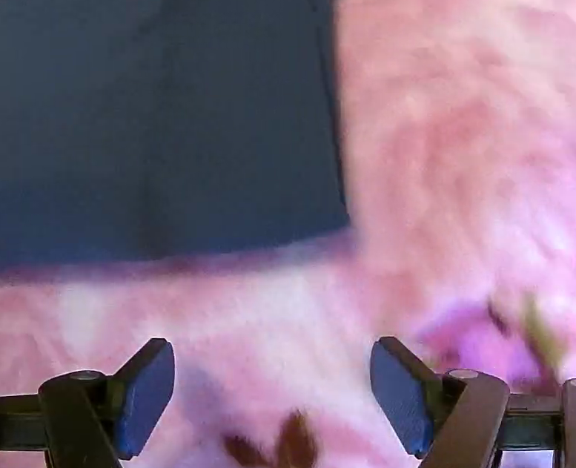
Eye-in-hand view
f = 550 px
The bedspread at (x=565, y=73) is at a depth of 19.1 centimeters.
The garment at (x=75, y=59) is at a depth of 23.7 centimeters.
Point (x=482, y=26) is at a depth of 20.2 centimeters.
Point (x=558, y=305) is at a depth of 17.9 centimeters.
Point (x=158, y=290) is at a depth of 21.1 centimeters.
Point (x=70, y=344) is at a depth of 21.4 centimeters.
